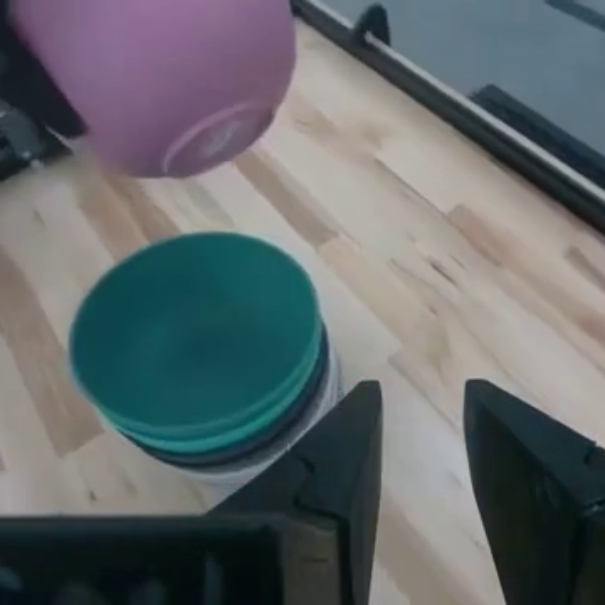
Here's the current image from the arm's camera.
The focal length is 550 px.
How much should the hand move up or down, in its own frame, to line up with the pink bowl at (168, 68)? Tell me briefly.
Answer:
Move 6.9 centimeters up.
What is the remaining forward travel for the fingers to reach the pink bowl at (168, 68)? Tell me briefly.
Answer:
Around 15.4 centimeters forward.
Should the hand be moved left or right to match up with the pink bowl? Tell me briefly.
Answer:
Left.
